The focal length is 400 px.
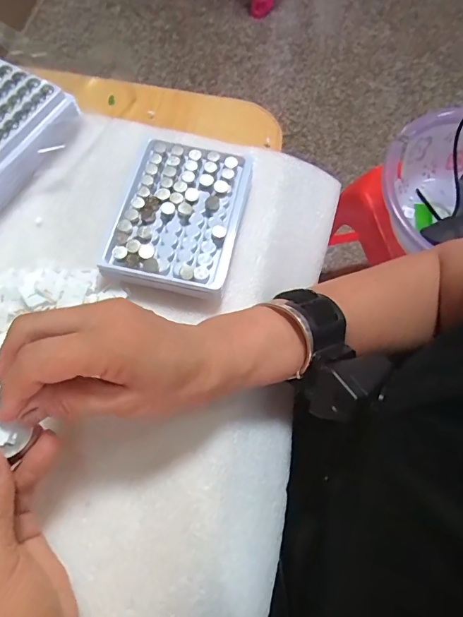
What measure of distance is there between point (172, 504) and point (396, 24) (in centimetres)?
187.6

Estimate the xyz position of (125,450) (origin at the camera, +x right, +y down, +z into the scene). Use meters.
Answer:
(-0.072, 0.096, 0.272)

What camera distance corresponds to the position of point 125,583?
24.7 centimetres

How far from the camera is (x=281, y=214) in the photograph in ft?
1.169

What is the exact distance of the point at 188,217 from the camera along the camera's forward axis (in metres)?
0.321

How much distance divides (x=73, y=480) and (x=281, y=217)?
261 millimetres

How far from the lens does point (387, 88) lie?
147.5 centimetres

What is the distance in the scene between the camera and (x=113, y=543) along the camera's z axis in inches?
10.04

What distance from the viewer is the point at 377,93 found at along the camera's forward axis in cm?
149.0

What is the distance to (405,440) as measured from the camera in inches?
11.75

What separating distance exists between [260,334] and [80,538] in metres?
0.173

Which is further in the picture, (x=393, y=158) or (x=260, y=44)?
(x=260, y=44)

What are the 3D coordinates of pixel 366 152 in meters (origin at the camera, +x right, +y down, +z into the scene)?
(0.461, -0.533, 1.373)

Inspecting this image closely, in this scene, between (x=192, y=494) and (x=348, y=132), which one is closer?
(x=192, y=494)

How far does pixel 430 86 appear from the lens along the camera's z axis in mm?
1498

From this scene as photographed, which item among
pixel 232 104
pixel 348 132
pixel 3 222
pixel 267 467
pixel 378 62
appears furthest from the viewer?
pixel 378 62

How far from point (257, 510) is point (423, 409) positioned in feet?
0.454

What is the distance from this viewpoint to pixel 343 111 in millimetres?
1471

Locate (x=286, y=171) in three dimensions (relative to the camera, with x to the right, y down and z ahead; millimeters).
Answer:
(51, -126, 370)

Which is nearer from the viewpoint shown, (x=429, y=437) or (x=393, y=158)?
(x=429, y=437)

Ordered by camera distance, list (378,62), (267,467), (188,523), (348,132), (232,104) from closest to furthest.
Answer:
(188,523) → (267,467) → (232,104) → (348,132) → (378,62)

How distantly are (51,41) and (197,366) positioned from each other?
1.977m

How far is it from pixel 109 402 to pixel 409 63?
173.9 cm
